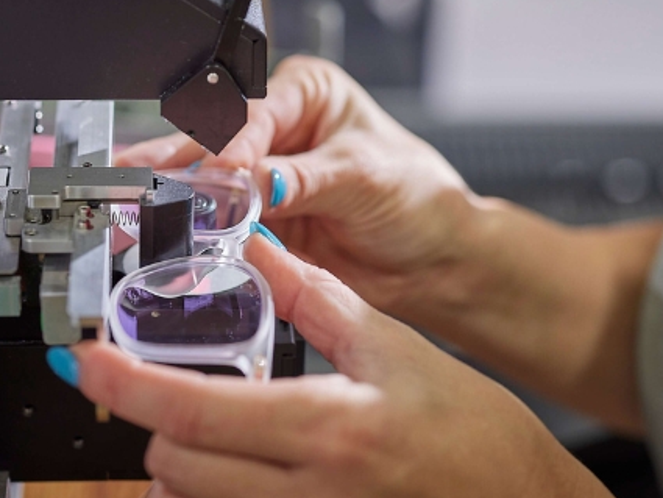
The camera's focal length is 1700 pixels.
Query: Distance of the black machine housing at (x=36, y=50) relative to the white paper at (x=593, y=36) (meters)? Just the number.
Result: 0.995
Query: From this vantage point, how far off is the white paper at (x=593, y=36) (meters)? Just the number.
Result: 1.484
